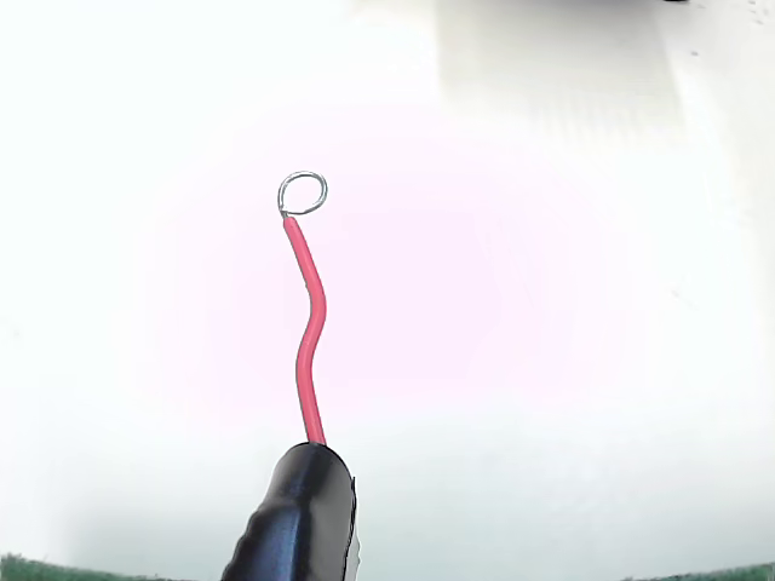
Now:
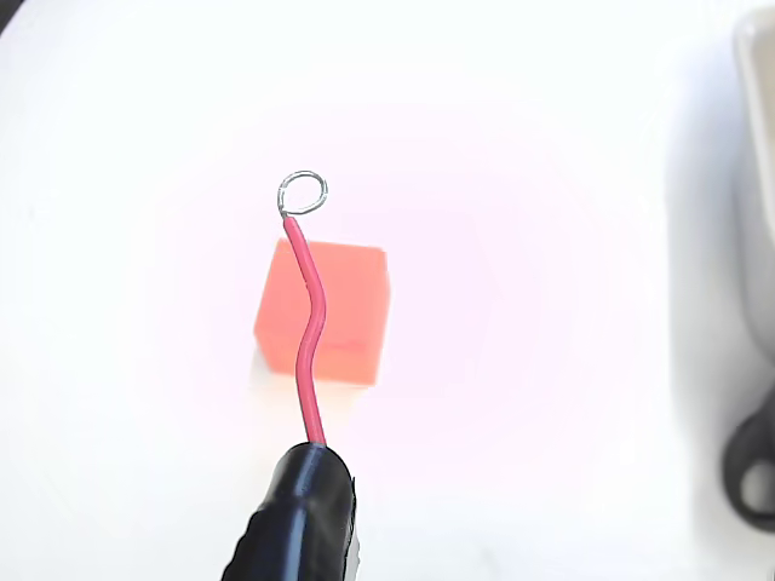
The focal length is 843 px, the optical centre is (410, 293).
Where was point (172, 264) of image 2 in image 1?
out of view
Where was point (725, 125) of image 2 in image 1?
out of view
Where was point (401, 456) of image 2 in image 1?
out of view
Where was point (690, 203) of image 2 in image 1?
out of view
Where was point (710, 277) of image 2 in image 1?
out of view
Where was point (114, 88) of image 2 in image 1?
out of view
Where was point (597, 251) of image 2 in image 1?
out of view
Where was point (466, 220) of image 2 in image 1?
out of view
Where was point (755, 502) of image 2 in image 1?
out of view
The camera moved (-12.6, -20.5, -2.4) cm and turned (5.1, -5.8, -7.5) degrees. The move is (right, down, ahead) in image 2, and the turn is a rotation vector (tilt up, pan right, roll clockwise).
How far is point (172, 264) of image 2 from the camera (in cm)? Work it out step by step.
Match in image 1: out of view, so can't triangulate
Depth by eye ≈ 43.2 cm
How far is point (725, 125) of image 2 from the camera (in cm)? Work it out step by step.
Match in image 1: out of view, so can't triangulate
Depth by eye ≈ 47.6 cm
